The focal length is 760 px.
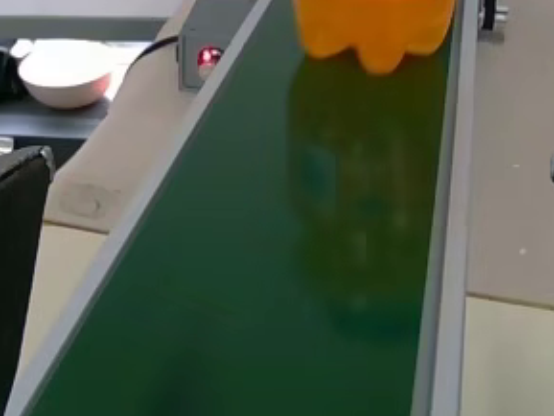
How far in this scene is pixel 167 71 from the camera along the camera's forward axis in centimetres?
42.5

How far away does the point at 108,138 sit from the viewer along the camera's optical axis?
354 mm

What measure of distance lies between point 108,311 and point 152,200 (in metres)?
0.044

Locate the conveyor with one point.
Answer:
(284,307)

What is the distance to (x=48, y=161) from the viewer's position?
102 mm

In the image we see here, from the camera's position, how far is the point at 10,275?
0.087 metres

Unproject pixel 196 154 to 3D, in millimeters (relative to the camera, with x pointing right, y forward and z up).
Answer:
(-25, 234, 17)

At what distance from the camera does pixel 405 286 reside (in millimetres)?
188

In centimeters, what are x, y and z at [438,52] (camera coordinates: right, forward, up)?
(6.1, 28.5, 5.9)

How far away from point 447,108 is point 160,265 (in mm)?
118

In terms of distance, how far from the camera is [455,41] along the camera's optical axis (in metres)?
0.293

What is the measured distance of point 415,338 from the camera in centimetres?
17.4

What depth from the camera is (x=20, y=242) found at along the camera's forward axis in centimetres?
9.0
